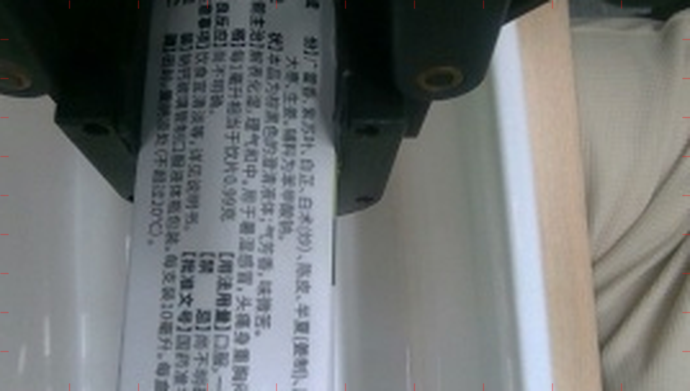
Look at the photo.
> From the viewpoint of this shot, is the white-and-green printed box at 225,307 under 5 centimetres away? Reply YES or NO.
NO
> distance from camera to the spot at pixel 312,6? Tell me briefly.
Roughly 8.6 centimetres.
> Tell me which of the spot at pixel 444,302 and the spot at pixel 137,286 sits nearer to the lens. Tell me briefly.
Closer: the spot at pixel 137,286
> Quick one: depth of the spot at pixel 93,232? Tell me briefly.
25.4 centimetres.
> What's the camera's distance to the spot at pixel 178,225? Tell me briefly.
Roughly 7.9 centimetres.
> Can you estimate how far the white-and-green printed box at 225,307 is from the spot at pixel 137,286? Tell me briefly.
They're about 1.3 centimetres apart.
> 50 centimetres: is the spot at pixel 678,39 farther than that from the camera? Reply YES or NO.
NO
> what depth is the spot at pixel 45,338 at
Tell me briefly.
Roughly 24.7 centimetres from the viewpoint.
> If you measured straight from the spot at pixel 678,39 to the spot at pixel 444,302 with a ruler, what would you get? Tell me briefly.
It comes to 23.2 centimetres.
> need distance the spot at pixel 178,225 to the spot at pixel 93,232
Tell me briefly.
About 19.9 centimetres apart.
